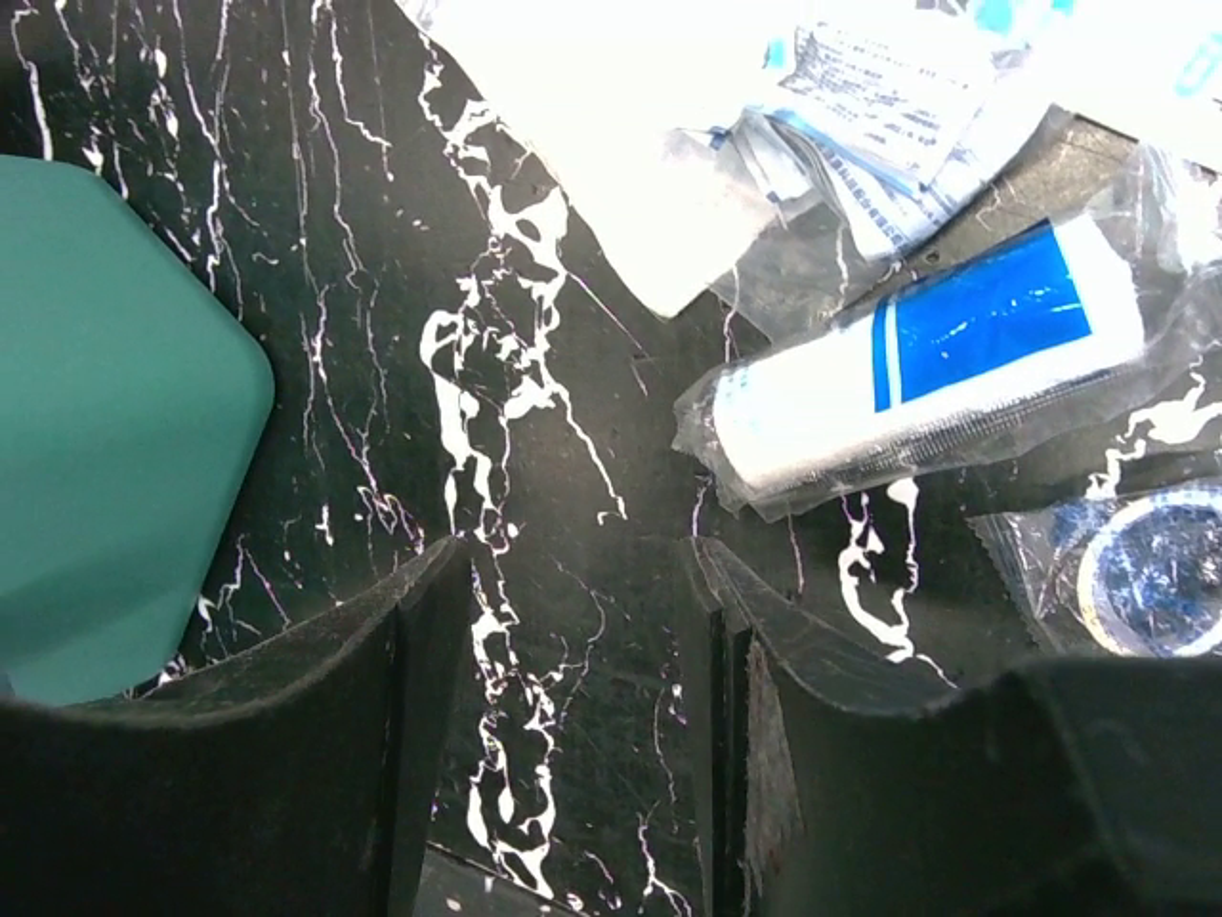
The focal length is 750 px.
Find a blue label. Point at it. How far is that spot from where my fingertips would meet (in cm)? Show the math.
Where the fingertips would meet: pixel (571, 550), depth ≈ 14.9 cm
Blue label: pixel (917, 373), depth ≈ 14.7 cm
Ahead = object depth − fingertip depth = 14.7 − 14.9 = -0.2 cm
Right of the fingertips ≈ 6.8 cm
Down from the fingertips ≈ -3.5 cm
Straight-line distance = √(ahead² + right² + down²) = √((-0.2)² + 6.8² + (-3.5)²) = 7.7 cm
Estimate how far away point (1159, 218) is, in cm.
13.9
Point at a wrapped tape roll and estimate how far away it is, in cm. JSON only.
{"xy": [1146, 575], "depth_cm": 14.9}
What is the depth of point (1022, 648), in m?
0.178
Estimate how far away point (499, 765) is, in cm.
27.6
